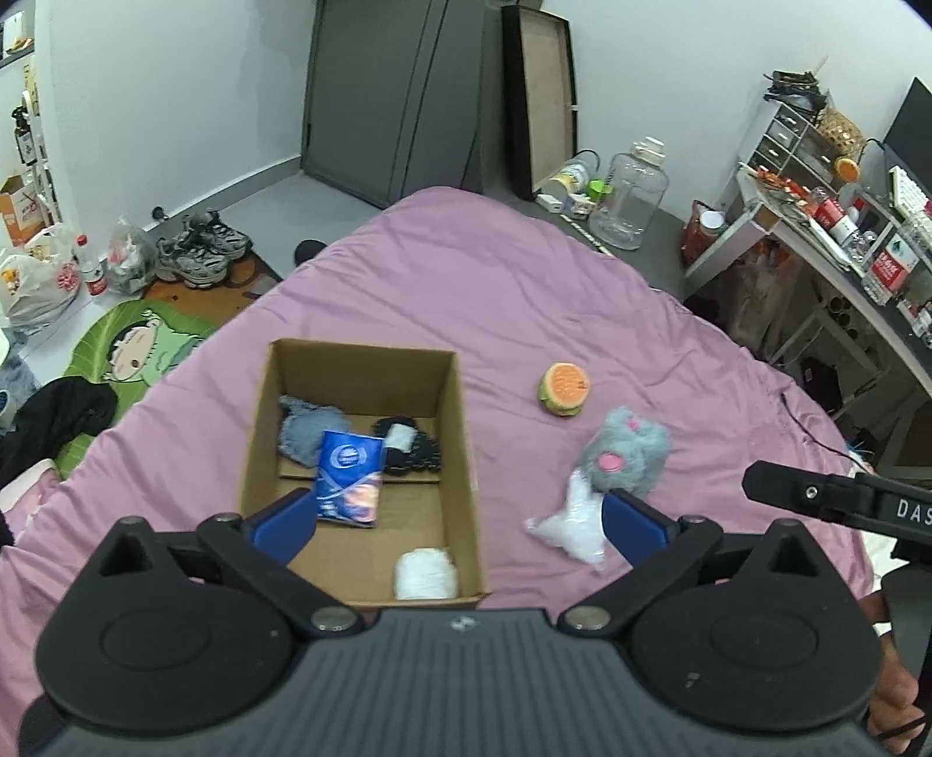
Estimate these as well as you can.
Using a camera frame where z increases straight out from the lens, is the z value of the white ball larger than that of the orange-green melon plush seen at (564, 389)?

no

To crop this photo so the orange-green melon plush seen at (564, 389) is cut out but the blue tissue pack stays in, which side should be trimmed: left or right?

right

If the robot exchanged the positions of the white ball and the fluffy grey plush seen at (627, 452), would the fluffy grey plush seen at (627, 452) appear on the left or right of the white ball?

left

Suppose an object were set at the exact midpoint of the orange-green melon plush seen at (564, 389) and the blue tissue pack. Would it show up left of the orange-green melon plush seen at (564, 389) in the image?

yes

